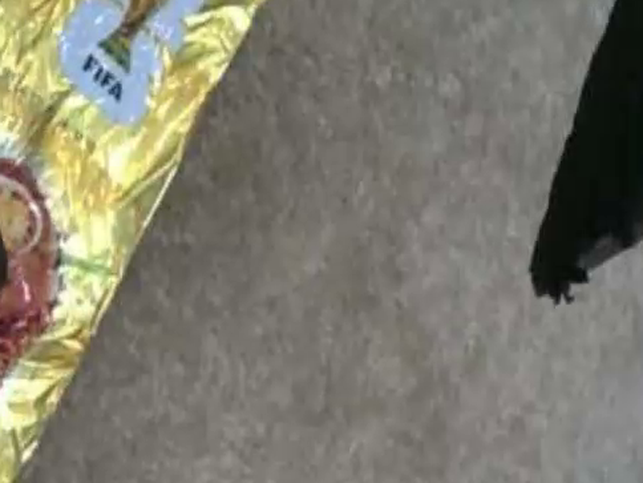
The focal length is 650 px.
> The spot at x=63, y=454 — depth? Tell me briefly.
The scene depth at the spot at x=63, y=454 is 16.8 centimetres.
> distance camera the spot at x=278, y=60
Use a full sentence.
The spot at x=278, y=60 has a depth from the camera of 18.7 centimetres.
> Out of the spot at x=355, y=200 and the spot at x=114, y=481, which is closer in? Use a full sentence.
Between the spot at x=355, y=200 and the spot at x=114, y=481, the one closer to the camera is the spot at x=114, y=481.
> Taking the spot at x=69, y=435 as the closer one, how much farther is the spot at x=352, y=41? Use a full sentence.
How much farther the spot at x=352, y=41 is than the spot at x=69, y=435 from the camera: 3.0 centimetres.
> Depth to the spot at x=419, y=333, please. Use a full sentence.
From where the picture was taken, the spot at x=419, y=333 is about 22.3 centimetres away.
